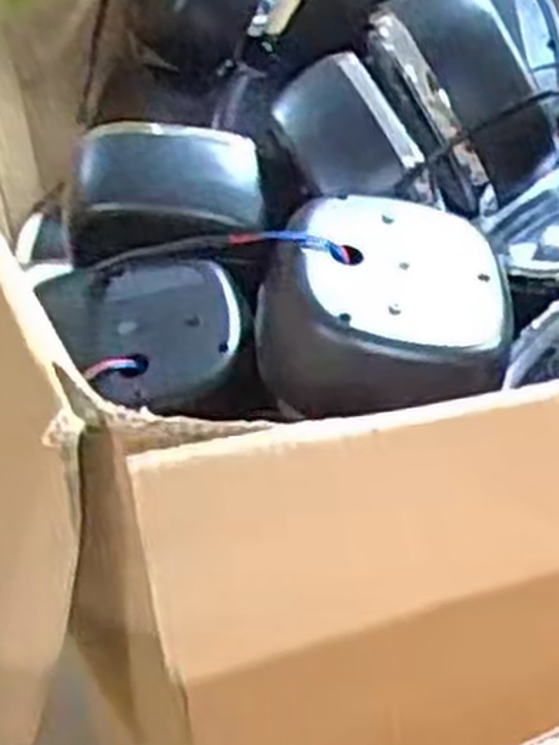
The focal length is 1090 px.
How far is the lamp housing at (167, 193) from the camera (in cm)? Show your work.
Opposite edges: (67, 192), (264, 192)
Real span ~ 12.8 cm
Apparent span = 264 - 67 = 197 px
Distance = focal length * real span / apparent span = 1090 * 12.8 / 197 = 70.8 cm
